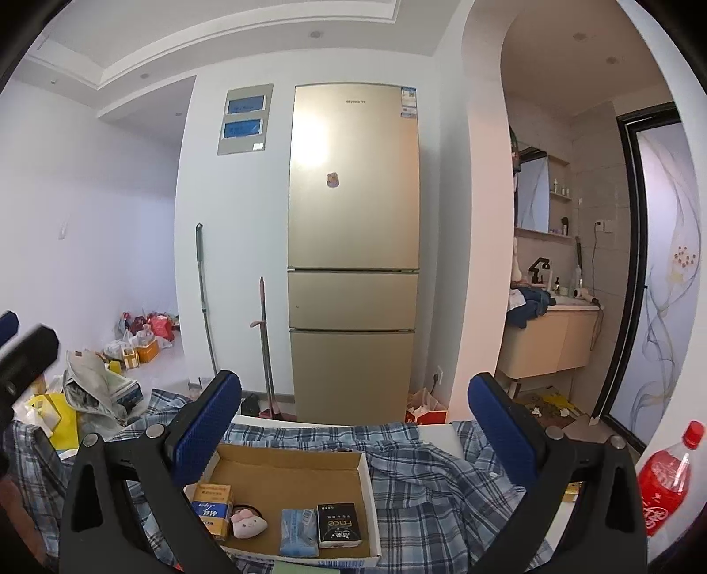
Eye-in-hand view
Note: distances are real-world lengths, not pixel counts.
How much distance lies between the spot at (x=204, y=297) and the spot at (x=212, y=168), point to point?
Approx. 0.84 meters.
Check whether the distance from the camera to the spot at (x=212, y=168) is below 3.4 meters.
Yes.
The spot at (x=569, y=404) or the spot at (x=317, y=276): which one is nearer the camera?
The spot at (x=317, y=276).
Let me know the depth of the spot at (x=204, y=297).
Approx. 1.58 meters.
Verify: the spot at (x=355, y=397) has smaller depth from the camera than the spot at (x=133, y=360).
Yes.
